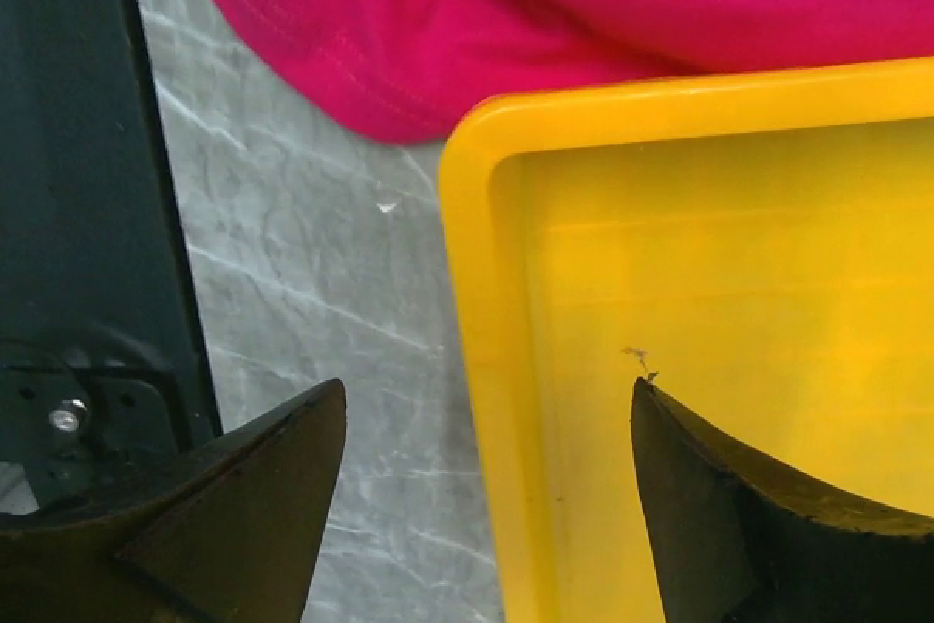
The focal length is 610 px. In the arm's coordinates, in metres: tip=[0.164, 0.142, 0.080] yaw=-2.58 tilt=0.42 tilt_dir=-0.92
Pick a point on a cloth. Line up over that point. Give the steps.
Cloth: at (396, 40)
Where the gripper would land: (489, 366)
Offset right in the image ~ -0.029 m
Offset up in the image ~ 0.077 m
Image right, in the arm's axes = (cos(yaw), sin(yaw)) = (cos(-2.58), sin(-2.58)) = (-0.846, -0.533)
Image up, in the arm's axes = (-sin(yaw), cos(yaw)) = (0.533, -0.846)
Move = offset right * image right + offset up * image up = -0.029 * (-0.846, -0.533) + 0.077 * (0.533, -0.846) = (0.066, -0.050) m
New position = tip + move = (0.164, 0.142) + (0.066, -0.050) = (0.230, 0.092) m
Length of the move = sqrt(0.066**2 + (-0.050)**2) = 0.083 m
Already lined up (within 0.02 m)? 0.083 >= 0.02, so no
